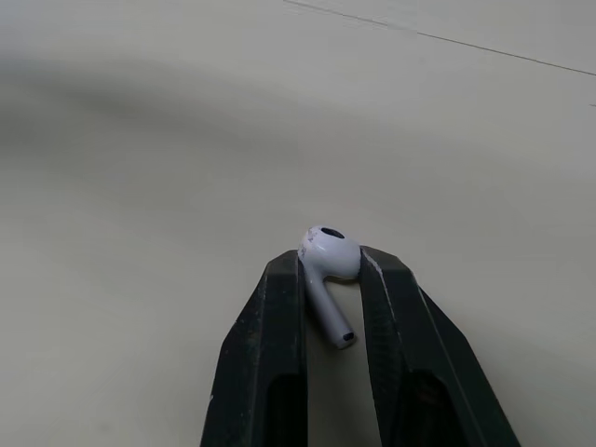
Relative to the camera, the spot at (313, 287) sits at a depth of 9.2 cm.
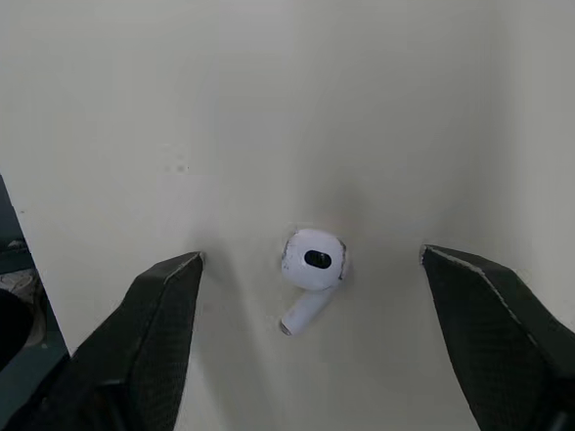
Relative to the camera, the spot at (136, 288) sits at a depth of 7.4 cm.
